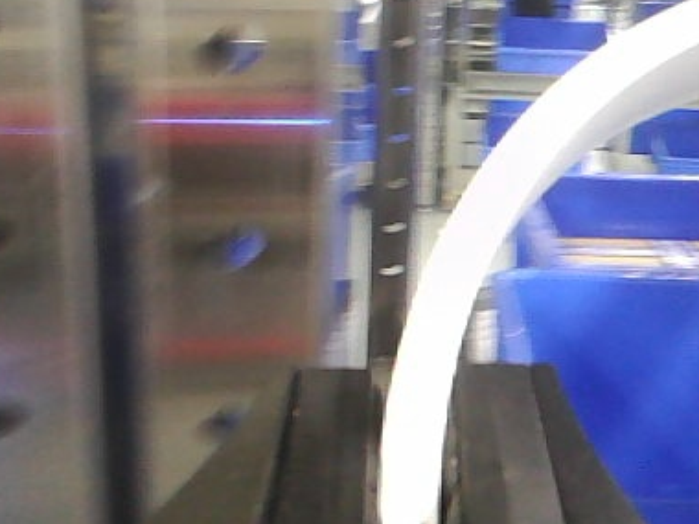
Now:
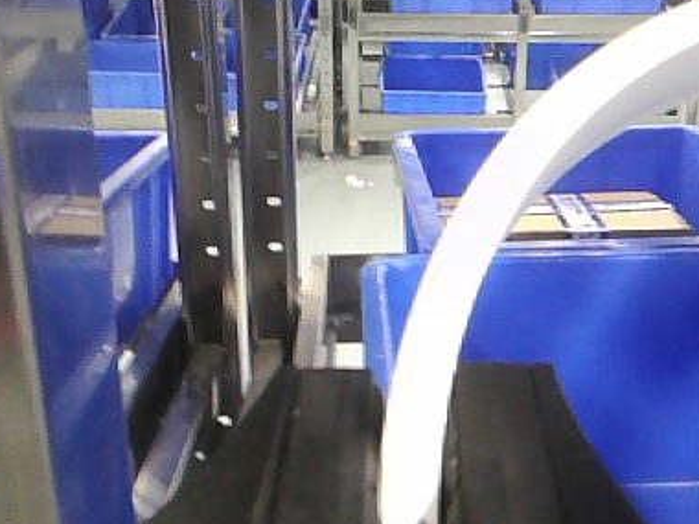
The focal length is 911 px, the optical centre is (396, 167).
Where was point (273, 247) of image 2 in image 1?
[386, 271]
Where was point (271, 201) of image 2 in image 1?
[389, 228]
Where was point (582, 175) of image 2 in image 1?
[688, 225]
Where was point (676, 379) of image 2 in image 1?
out of view
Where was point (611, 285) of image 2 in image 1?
out of view
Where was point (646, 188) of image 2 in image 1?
out of view
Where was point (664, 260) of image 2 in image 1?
out of view
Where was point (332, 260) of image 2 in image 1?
hidden
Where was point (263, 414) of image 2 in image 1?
on the gripper
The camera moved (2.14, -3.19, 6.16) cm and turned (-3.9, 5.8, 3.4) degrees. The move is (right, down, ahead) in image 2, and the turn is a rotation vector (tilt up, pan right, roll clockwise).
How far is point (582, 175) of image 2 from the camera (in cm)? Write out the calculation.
In image 1: (688, 225)
Lens distortion: small
Corrected for the turn = (688, 225) rotated by (3.9, -5.8, -3.4) degrees = (590, 148)
Disparity in y = 148 − 175 = -27 px
Pixels from centre = 148 − 167 = -19 px
Depth = (focal length × move down − pixels from centre × move ahead) ÷ disparity = (911 × (-3.19) − (-19) × 6.16) ÷ (-27) = (-2906.09 − (-117.04)) ÷ (-27) = -2789.05 ÷ (-27) = 103.3 cm
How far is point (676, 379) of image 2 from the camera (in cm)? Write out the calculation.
In image 1: out of view, so can't triangulate
Depth ≈ 59.6 cm
